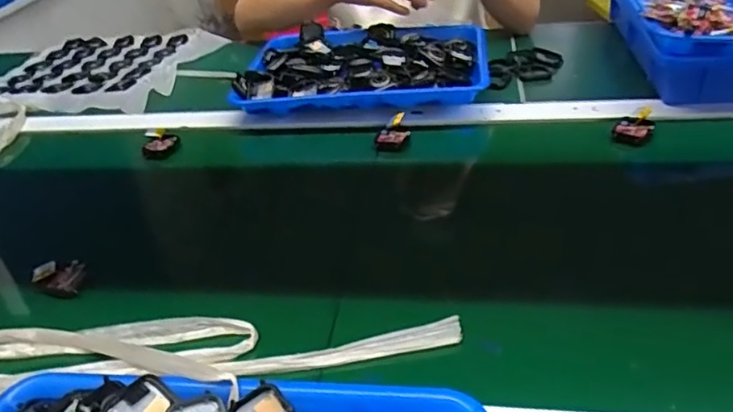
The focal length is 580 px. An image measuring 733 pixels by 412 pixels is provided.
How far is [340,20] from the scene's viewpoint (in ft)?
3.22

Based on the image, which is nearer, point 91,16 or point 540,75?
point 540,75

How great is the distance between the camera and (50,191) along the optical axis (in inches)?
38.47

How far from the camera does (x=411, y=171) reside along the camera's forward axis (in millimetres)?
1138

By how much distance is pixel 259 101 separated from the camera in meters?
0.73

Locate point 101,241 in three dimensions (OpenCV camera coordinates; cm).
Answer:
(-51.2, 6.8, 110.7)

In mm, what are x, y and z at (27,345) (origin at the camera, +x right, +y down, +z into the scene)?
(-272, 112, 461)

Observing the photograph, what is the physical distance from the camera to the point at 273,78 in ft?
2.42

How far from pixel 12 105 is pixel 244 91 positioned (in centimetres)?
35.6

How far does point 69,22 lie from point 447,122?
177.7 cm

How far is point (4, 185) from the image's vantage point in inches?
36.19

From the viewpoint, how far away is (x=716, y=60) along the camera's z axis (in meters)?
0.63

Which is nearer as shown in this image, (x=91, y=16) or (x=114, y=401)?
(x=114, y=401)

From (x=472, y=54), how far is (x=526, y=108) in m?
0.13

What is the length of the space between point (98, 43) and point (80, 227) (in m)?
0.34

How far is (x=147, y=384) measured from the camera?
37.5 cm

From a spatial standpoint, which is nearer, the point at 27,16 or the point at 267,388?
the point at 267,388

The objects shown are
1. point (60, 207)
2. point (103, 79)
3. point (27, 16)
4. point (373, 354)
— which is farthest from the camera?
point (27, 16)

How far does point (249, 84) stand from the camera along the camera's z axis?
743 millimetres

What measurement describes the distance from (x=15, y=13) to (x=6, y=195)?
1082 millimetres

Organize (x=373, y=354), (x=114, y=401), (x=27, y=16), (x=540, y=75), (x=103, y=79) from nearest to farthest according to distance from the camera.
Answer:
(x=114, y=401)
(x=373, y=354)
(x=540, y=75)
(x=103, y=79)
(x=27, y=16)

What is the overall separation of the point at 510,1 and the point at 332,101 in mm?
358

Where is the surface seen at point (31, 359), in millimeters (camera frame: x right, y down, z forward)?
(-267, 123, 457)
